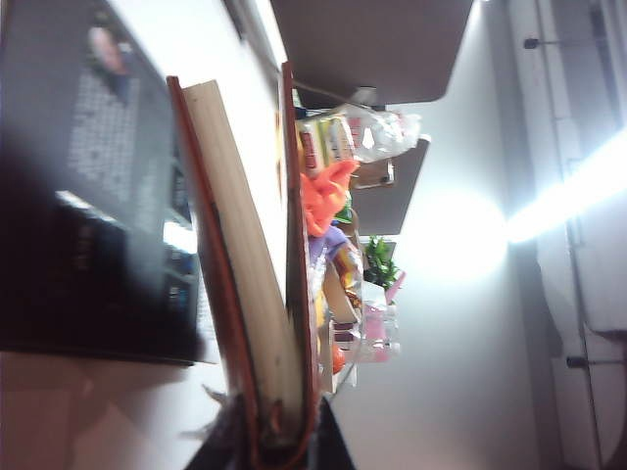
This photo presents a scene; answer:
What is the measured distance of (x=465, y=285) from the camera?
15.840ft

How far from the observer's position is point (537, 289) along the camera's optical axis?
481.3 cm

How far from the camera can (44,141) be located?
0.565 ft

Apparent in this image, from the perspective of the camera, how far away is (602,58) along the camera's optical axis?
13.649 feet

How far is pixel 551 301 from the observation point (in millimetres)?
4578

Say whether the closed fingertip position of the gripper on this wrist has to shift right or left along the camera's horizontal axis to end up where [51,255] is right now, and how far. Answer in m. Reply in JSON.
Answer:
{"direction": "left", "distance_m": 0.095}

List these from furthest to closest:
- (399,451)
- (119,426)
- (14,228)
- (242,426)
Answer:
1. (399,451)
2. (119,426)
3. (14,228)
4. (242,426)

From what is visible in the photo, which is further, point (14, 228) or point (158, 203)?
point (158, 203)

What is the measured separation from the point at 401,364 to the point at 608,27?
145.77 inches

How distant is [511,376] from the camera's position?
4.764m

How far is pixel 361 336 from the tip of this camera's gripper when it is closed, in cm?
113.4

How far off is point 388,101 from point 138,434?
878 mm

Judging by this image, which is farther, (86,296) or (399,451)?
(399,451)

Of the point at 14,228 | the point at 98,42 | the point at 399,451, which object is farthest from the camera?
the point at 399,451

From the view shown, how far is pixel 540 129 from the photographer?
471.5cm

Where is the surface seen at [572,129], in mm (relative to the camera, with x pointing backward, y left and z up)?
(-4327, -2425, 1032)

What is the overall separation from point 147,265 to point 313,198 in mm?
642

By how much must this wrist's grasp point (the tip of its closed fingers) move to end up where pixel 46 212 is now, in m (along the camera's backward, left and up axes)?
(-0.076, 0.096, 0.047)

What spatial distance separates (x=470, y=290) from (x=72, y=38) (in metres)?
4.985

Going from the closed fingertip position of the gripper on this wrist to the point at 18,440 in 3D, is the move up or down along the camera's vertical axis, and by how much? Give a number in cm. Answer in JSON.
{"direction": "down", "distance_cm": 4.5}

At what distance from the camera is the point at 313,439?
3.24 inches

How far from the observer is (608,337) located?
373.0 centimetres

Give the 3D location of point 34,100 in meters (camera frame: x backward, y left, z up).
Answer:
(-0.168, 0.108, 0.051)

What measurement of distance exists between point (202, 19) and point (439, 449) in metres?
5.064

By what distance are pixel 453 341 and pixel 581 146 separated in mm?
2312

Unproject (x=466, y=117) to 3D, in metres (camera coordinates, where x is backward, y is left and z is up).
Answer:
(-5.068, -1.644, 1.356)

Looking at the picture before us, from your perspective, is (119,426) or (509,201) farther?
(509,201)
